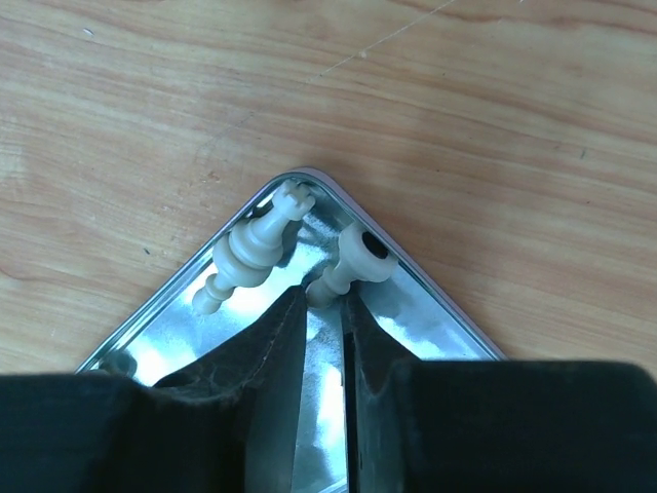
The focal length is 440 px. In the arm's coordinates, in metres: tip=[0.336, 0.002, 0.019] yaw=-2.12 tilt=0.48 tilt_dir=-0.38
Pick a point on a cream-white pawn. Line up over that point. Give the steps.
Cream-white pawn: pixel (248, 251)
Where the gripper would land: (321, 297)
Gap right in the image ≈ -0.020 m
Gap up in the image ≈ 0.021 m
Image right, in the arm's axes = (cos(yaw), sin(yaw)) = (cos(-2.12), sin(-2.12)) = (-0.522, -0.853)
Image up, in the arm's axes = (-sin(yaw), cos(yaw)) = (0.853, -0.522)
Move = gap right × image right + gap up × image up = -0.020 × (-0.522, -0.853) + 0.021 × (0.853, -0.522) = (0.028, 0.006) m
Target = tip + move = (0.336, 0.002) + (0.028, 0.006) = (0.364, 0.008) m
Length of the move = √(0.028² + 0.006²) = 0.029 m
Already lined up (within 0.02 m)? 0.029 ≥ 0.02, so no
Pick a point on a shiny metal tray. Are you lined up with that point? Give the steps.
Shiny metal tray: pixel (166, 336)
Where the gripper would land: (321, 297)
Gap right in the image ≈ -0.063 m
Gap up in the image ≈ -0.024 m
Image right, in the arm's axes = (cos(yaw), sin(yaw)) = (cos(-2.12), sin(-2.12)) = (-0.522, -0.853)
Image up, in the arm's axes = (-sin(yaw), cos(yaw)) = (0.853, -0.522)
Move = gap right × image right + gap up × image up = -0.063 × (-0.522, -0.853) + (-0.024) × (0.853, -0.522) = (0.012, 0.066) m
Target = tip + move = (0.336, 0.002) + (0.012, 0.066) = (0.348, 0.068) m
Length of the move = √(0.012² + 0.066²) = 0.067 m
Lined up (within 0.02 m)? 0.067 ≥ 0.02, so no
